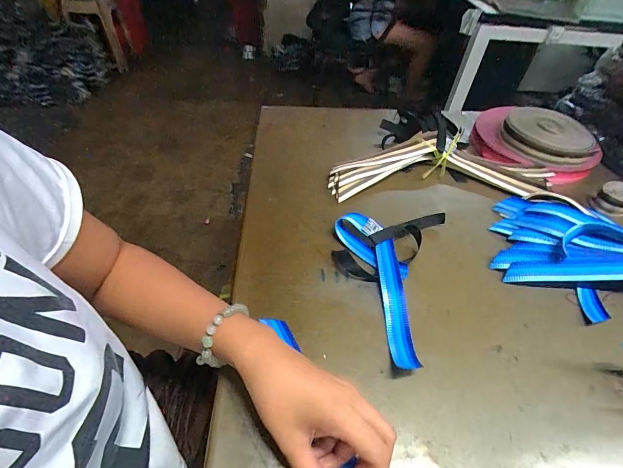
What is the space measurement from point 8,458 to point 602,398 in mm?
458

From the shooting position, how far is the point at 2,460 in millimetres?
169

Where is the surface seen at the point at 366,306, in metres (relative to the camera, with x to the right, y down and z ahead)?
(0.061, 0.081, 0.365)

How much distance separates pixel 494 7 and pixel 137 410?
56.29 inches

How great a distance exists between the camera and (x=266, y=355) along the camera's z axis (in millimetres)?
264

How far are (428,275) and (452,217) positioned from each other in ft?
0.39

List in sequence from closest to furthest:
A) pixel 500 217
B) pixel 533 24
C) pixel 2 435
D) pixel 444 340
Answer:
1. pixel 2 435
2. pixel 444 340
3. pixel 500 217
4. pixel 533 24

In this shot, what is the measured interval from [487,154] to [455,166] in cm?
6.0

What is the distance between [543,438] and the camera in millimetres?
287

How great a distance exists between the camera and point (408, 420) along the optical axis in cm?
29.3

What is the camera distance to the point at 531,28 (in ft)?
3.77

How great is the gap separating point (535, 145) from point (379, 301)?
405mm

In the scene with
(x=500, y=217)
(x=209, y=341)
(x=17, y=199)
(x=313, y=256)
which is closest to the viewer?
(x=17, y=199)

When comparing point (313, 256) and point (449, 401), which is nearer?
point (449, 401)

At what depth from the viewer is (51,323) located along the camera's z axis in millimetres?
198

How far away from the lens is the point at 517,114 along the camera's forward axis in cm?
55.9

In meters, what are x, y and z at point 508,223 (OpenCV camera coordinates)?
(0.271, -0.014, 0.453)

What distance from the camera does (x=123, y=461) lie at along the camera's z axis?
280mm

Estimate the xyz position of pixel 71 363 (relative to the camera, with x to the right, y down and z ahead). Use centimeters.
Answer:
(-15.1, 8.2, 20.8)

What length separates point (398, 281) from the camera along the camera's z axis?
38.1 centimetres

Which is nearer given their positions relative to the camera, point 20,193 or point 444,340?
point 20,193

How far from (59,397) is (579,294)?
19.72 inches

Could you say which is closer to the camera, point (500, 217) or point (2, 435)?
point (2, 435)
